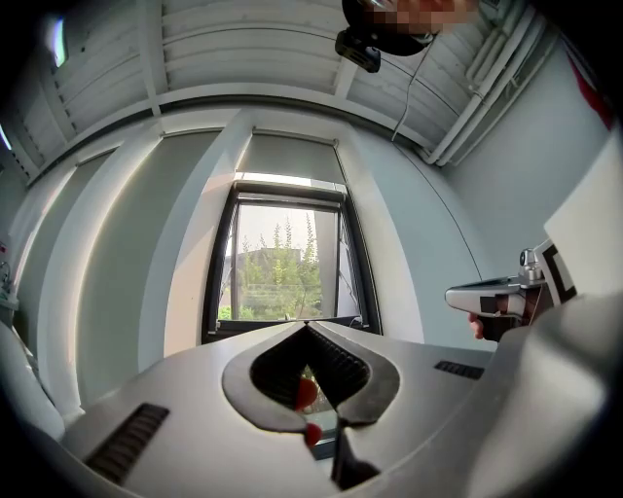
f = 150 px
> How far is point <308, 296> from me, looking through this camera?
37.2 in.
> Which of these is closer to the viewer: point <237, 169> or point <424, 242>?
Point <424, 242>.
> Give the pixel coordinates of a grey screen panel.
<292, 156>
